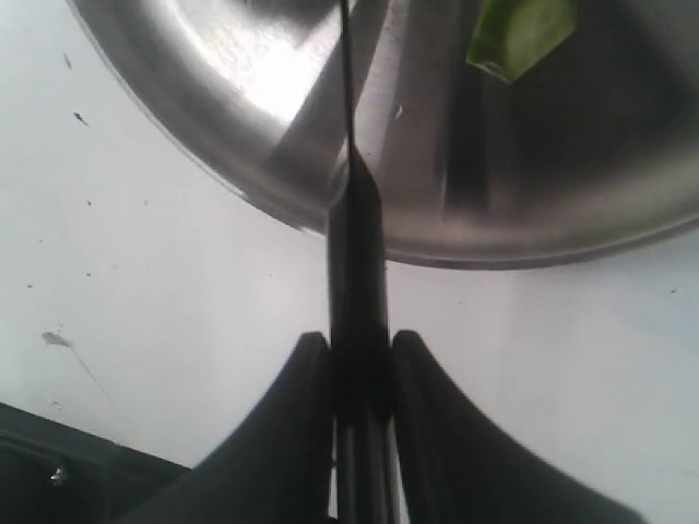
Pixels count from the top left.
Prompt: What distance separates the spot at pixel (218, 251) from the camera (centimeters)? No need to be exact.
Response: About 22 cm

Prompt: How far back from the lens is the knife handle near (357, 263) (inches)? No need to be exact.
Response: About 4 in

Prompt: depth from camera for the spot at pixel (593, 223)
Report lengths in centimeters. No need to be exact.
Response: About 16 cm

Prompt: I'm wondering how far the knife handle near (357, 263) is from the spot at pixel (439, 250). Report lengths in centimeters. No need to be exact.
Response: About 8 cm

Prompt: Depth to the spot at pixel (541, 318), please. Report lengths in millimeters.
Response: About 187 mm

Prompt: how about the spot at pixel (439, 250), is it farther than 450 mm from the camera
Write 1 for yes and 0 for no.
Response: 0

